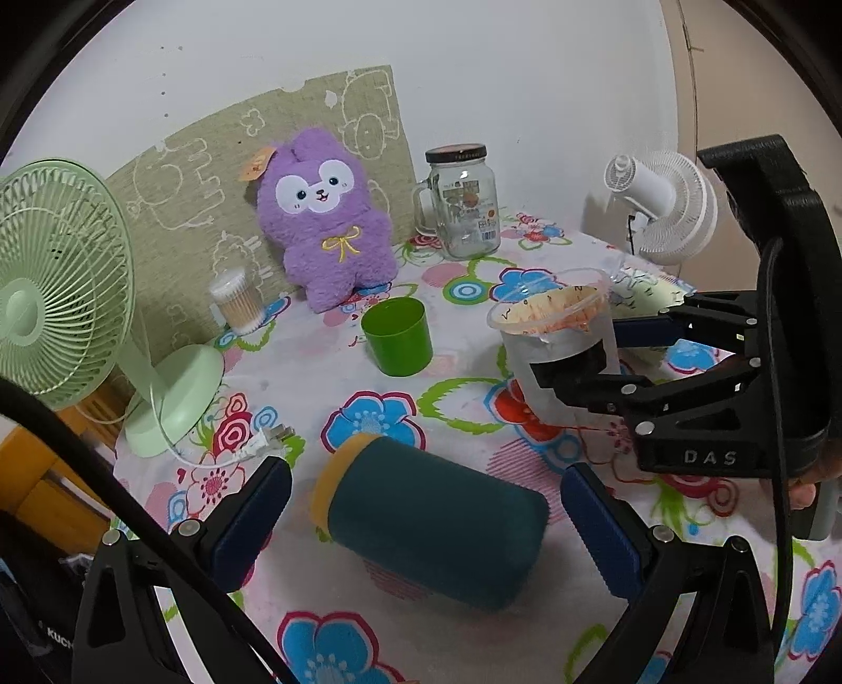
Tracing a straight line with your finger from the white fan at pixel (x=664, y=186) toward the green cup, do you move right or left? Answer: Left.
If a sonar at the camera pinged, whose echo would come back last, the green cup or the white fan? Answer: The white fan.
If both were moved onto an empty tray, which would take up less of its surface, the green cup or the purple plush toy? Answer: The green cup.
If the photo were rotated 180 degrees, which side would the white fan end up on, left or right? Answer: Left.
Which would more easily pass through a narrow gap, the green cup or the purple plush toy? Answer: The green cup.
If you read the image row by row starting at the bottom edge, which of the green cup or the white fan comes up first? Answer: The green cup.
